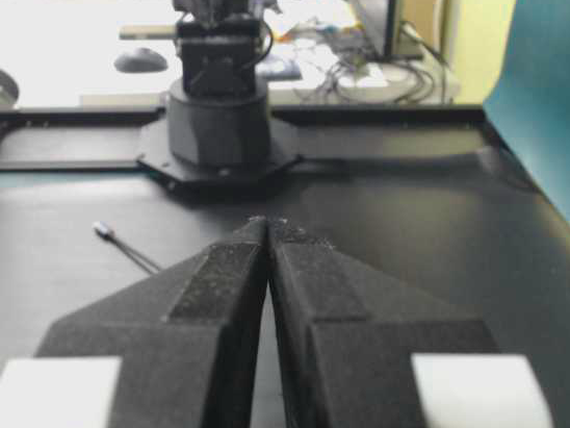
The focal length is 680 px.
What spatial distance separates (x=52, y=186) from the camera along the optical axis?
0.772 metres

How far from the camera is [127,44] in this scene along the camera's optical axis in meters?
1.276

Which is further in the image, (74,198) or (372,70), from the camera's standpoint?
(372,70)

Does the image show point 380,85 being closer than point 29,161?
No

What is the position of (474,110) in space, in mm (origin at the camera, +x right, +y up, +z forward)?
(270, 147, 973)

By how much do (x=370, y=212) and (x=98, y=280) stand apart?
30.2 centimetres

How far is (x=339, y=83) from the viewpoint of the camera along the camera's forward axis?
1.097m

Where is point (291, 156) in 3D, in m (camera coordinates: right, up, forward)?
(0.008, 0.067, 0.787)

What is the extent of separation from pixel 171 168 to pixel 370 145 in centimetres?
28.4

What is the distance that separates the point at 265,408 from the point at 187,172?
1.060ft

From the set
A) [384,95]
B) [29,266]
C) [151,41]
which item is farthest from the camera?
[151,41]

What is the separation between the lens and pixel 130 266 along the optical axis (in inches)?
25.37

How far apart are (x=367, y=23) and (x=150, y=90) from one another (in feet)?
1.481

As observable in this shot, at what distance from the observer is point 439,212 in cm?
75.2

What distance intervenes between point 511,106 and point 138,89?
56.3cm

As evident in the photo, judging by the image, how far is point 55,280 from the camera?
2.036ft

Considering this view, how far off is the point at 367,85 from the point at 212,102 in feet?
1.508

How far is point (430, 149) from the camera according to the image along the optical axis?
2.930 feet

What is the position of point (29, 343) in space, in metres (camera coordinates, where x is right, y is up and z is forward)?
(-0.209, -0.106, 0.548)

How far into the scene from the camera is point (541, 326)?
23.31 inches

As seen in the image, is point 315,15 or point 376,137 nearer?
point 376,137

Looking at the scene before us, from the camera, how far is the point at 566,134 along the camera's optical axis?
0.735 metres

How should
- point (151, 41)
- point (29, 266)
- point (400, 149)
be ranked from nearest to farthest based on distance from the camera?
point (29, 266), point (400, 149), point (151, 41)
